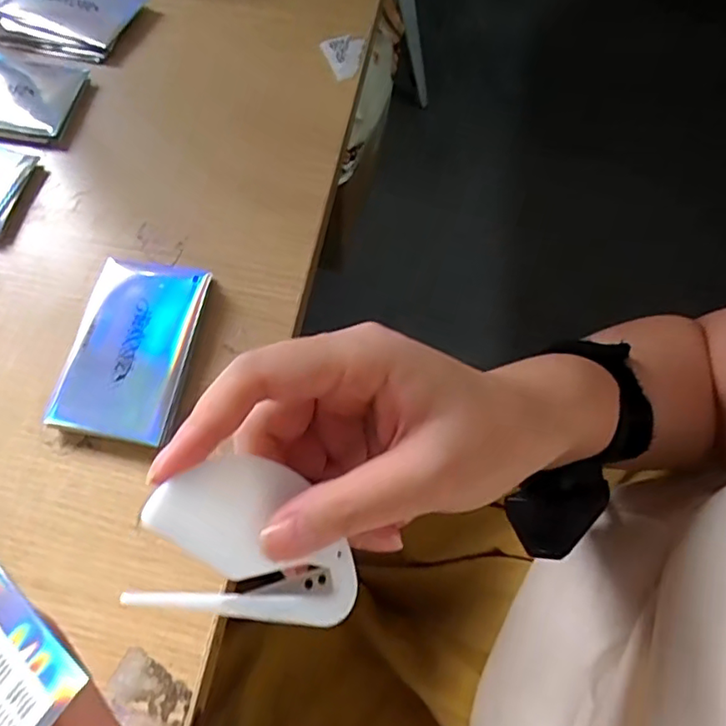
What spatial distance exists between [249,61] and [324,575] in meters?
0.33

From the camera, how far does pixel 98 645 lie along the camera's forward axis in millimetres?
240

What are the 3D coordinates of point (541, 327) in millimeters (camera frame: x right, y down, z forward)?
(355, -74, 1192)

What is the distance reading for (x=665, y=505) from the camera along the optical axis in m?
0.36

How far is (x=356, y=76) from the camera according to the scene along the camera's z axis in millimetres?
360

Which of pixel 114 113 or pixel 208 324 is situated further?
pixel 114 113

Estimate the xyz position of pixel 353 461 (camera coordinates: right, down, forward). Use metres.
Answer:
(-0.004, 0.038, 0.223)

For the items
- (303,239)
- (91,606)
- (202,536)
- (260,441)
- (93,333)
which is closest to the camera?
(202,536)

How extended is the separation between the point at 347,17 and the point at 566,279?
821 mm

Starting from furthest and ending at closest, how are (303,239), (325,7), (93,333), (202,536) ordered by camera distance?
(325,7) → (303,239) → (93,333) → (202,536)

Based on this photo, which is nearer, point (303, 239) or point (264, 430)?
point (264, 430)

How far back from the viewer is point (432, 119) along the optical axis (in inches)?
56.04

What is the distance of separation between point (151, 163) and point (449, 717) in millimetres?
371

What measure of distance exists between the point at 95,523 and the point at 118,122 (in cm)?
25.0

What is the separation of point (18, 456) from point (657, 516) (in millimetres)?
351

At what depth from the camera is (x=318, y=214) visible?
1.069 feet

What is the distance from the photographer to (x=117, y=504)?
0.26 m

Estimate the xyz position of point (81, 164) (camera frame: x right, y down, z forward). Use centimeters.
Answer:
(-17.6, -12.4, 33.6)

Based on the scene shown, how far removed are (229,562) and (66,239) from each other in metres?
0.24

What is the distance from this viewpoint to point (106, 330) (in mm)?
282

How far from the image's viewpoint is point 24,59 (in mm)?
370

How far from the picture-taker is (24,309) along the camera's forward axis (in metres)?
0.30
